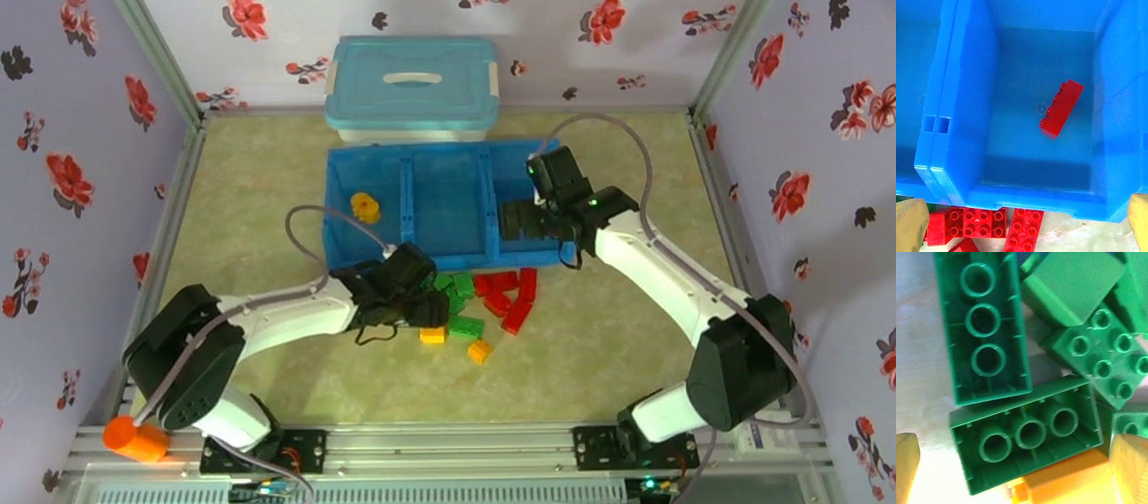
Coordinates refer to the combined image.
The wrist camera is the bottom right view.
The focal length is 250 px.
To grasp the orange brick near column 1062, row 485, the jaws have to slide right.
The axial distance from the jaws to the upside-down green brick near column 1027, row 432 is 1 cm.
